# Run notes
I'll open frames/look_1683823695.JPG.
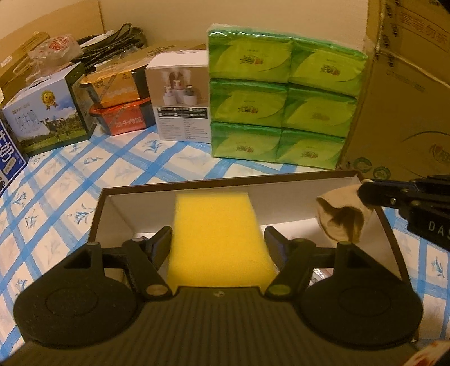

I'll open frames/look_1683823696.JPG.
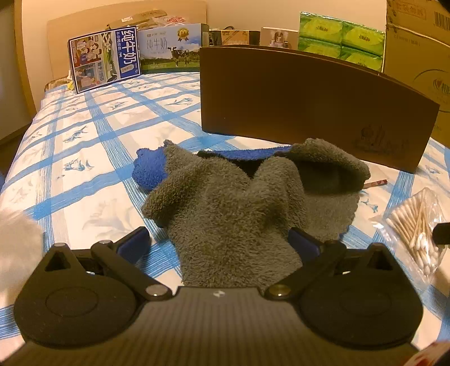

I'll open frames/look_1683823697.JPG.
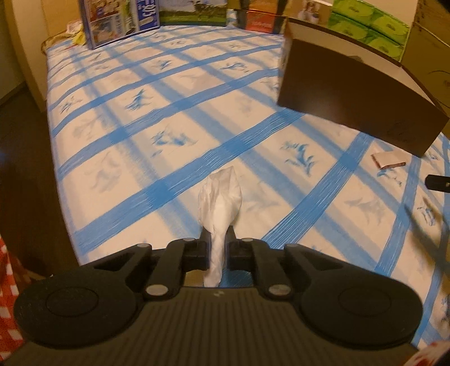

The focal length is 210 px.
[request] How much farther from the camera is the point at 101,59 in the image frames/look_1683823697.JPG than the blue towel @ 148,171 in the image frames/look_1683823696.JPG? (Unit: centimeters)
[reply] 27.2 cm
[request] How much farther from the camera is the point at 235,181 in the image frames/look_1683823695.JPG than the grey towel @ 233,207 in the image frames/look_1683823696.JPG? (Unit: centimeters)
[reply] 11.8 cm
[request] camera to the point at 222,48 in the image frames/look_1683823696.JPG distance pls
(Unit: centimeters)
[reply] 21.3 cm
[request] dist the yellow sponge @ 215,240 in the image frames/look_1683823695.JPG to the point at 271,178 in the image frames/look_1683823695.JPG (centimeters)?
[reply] 13.0 cm
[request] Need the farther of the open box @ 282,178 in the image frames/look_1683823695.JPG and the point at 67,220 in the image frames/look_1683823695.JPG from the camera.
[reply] the point at 67,220 in the image frames/look_1683823695.JPG
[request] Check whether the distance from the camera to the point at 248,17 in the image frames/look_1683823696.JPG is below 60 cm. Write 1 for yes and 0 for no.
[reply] 0
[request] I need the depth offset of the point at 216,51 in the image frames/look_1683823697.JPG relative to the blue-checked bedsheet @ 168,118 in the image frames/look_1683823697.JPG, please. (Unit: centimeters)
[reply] 16.9 cm
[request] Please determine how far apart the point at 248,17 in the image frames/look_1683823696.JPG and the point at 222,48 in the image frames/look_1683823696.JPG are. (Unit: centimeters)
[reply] 142.3 cm
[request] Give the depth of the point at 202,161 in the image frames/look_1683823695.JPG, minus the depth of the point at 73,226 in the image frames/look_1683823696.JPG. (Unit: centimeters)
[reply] 27.4 cm
